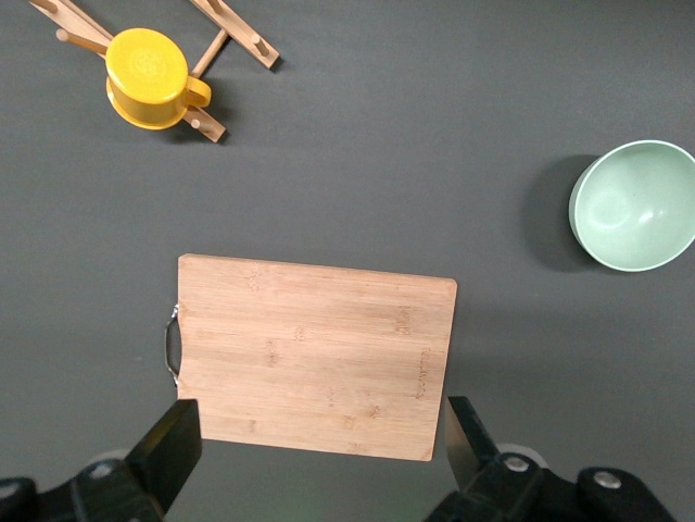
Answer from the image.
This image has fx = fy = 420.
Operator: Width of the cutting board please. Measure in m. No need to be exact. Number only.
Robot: 0.32
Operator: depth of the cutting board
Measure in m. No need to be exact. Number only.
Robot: 0.52
